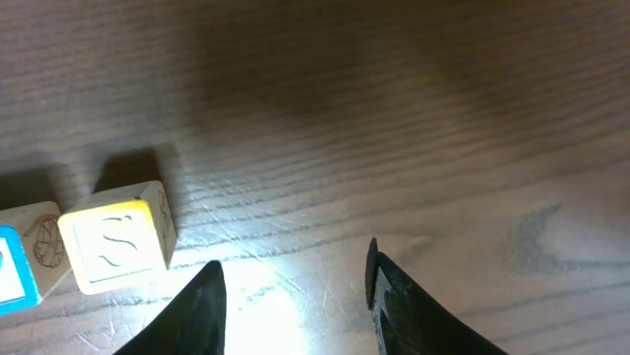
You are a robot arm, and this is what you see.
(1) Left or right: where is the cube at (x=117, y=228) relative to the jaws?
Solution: left
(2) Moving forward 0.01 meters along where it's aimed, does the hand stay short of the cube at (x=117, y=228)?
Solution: yes
